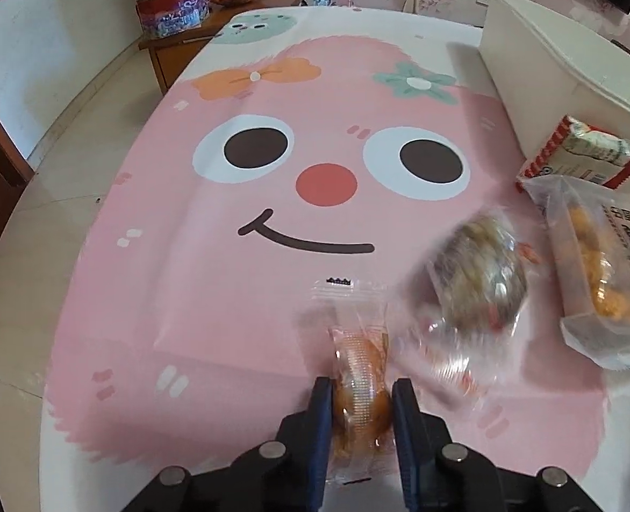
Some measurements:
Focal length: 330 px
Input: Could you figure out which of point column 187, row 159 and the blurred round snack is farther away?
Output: Point column 187, row 159.
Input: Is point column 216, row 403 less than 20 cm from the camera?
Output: Yes.
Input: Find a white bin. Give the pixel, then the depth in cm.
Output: column 601, row 102, 11.6 cm
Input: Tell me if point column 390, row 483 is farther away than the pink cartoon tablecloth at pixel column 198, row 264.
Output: No.
